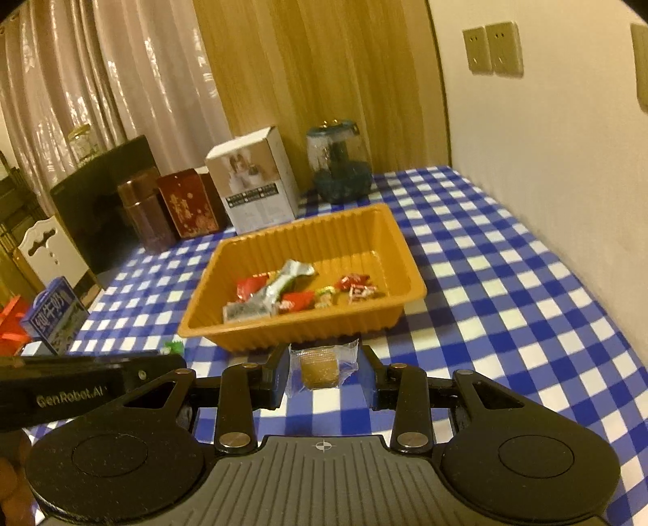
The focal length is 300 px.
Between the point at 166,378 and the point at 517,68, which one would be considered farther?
the point at 517,68

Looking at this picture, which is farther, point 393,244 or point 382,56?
point 382,56

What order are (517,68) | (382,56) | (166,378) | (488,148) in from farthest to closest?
(382,56) → (488,148) → (517,68) → (166,378)

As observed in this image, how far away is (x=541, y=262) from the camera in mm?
346

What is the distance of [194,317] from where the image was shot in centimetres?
33.8

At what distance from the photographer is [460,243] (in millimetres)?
429

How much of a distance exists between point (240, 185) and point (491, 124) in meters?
0.494

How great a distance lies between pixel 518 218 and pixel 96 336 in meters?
0.796

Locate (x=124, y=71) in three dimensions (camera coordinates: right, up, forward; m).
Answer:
(-1.061, 1.110, 1.056)

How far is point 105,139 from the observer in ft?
4.024

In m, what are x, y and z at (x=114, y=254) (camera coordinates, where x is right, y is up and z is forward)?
(-0.739, 0.090, 0.883)

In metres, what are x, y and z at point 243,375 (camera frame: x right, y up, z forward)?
(-0.025, -0.029, 0.088)

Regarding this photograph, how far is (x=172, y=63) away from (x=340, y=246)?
4.765 feet

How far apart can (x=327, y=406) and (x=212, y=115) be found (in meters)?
1.532

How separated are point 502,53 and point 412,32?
280 millimetres

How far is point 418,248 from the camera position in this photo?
444mm

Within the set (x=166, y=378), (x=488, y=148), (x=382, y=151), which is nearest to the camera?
(x=166, y=378)

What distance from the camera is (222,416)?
0.065 metres

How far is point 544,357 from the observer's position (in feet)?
0.803

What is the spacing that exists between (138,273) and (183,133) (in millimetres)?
1096

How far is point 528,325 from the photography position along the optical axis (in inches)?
11.13

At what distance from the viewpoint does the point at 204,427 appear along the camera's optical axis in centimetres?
27.7

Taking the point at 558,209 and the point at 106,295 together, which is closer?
the point at 558,209
